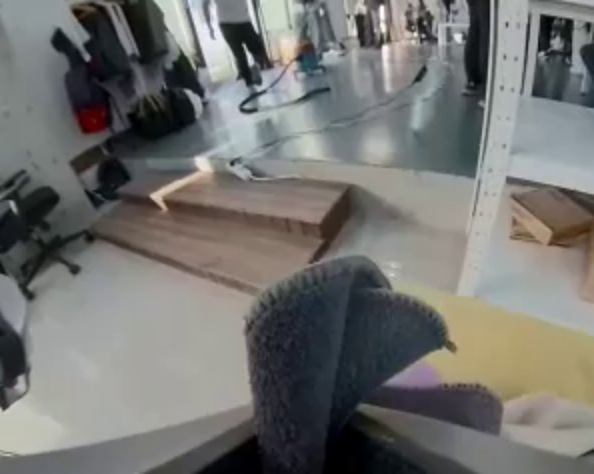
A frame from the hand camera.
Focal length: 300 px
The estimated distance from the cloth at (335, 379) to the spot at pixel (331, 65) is 4.71 m.
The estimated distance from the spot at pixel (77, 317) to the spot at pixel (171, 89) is 2.40 m.
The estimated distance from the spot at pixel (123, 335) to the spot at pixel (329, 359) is 1.56 m.
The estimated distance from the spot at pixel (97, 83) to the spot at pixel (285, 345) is 3.35 m.
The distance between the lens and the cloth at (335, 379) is 0.07 m.
